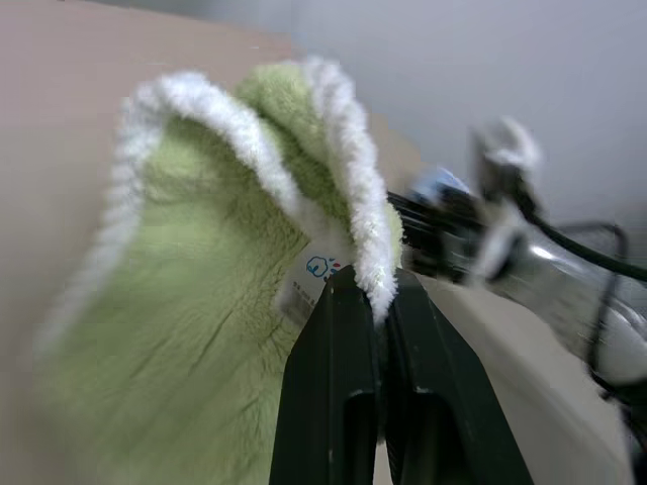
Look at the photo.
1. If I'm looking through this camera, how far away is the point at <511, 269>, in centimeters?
28.6 centimeters.
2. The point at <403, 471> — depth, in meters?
0.065 meters.
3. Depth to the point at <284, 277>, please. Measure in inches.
4.6 inches.
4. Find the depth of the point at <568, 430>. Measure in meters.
0.397 meters.
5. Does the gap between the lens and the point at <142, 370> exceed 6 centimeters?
Yes.
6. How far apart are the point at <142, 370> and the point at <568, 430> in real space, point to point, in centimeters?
43.4 centimeters.
